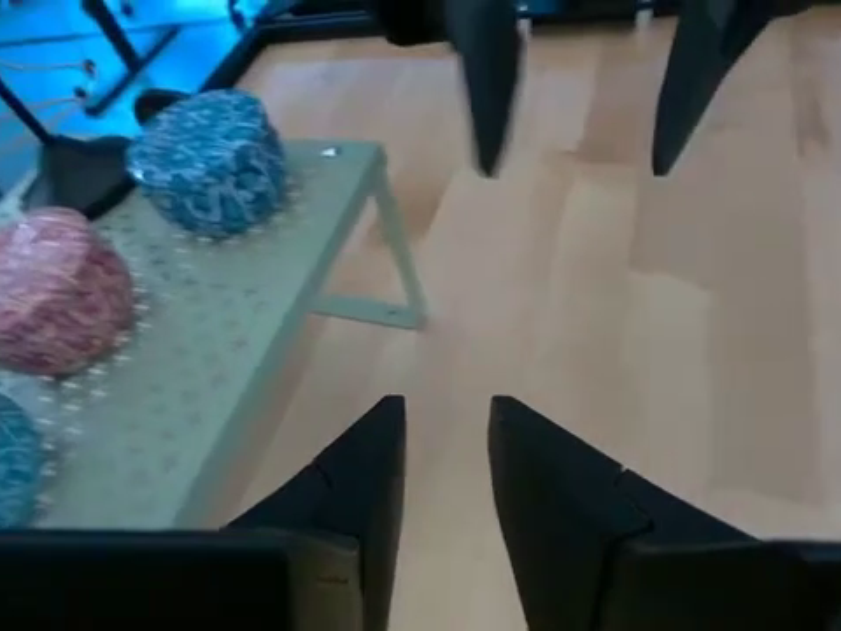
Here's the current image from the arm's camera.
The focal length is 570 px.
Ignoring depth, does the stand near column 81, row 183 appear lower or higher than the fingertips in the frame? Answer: The stand near column 81, row 183 is higher in the frame.
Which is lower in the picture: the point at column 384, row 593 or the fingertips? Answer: In the picture, the point at column 384, row 593 appears lower than the fingertips.
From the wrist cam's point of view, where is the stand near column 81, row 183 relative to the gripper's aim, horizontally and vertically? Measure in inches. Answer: That's 6.6 inches to the left and 0.9 inches up.
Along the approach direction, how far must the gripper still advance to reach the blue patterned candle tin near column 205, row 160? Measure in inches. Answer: It's 5.6 inches.
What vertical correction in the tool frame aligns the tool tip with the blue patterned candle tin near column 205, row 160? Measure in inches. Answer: Moving 1.5 inches up aligns it.
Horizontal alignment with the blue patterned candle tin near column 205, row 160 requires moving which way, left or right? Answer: The answer is left.
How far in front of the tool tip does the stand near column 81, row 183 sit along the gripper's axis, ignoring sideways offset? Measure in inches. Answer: Approx. 7.6 inches.
